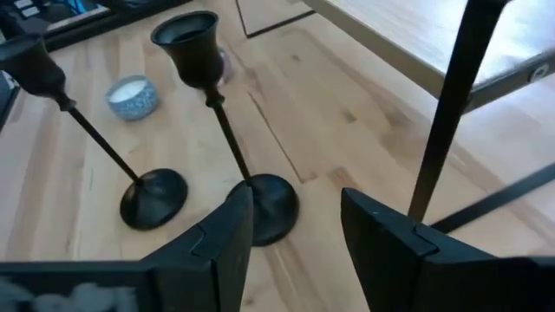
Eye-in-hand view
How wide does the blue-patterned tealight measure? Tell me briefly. That'd be about 5.9 cm.
